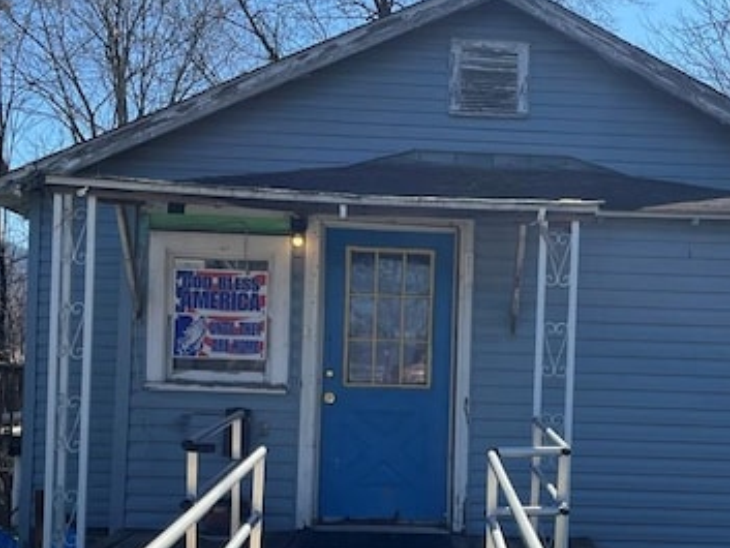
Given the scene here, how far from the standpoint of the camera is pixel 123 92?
21283mm

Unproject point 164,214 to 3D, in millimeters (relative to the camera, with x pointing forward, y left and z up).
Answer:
(8113, 1548, 459)

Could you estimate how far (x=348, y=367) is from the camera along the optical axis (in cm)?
811

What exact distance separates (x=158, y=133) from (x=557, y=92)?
3.33 meters

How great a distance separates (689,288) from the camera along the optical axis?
8.00 metres

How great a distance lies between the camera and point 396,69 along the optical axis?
8.71 metres

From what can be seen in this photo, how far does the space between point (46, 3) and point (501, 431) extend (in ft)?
51.0

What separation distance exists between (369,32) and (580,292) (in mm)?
2754

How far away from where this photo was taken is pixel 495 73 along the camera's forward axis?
866 cm

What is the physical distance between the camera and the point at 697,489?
7878 millimetres

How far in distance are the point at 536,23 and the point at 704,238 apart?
236 cm

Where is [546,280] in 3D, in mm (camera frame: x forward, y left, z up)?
(7672, -1411, -46)

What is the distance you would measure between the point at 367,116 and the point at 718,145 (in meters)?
3.04

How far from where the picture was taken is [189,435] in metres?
8.05

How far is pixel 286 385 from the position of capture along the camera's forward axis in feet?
26.4

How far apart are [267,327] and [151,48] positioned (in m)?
14.9

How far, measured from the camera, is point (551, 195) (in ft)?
23.2

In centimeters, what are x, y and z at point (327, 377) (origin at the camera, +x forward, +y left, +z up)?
(807, 29, -83)
